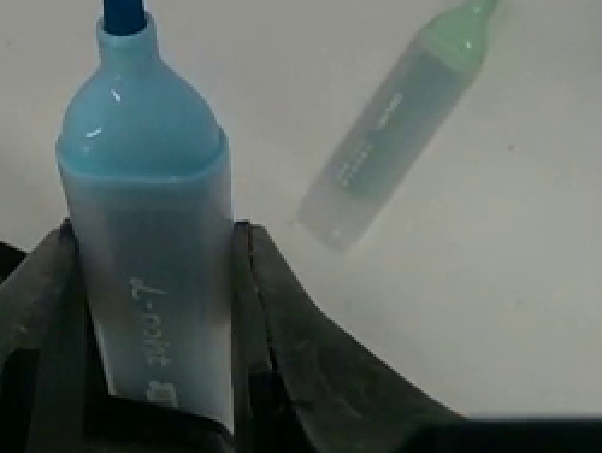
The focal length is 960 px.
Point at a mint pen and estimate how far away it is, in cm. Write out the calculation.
Position in the image: (403, 119)
Edges: (378, 87), (437, 129)
Size in the image = sqrt((437 - 378)^2 + (129 - 87)^2) = 72 px
Physical size ≈ 2.4 cm
Depth = focal length * physical size / size in the image = 960 * 2.4 / 72 = 32.0 cm
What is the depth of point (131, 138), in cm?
12.2
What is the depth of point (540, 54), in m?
0.294
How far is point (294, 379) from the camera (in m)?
0.087
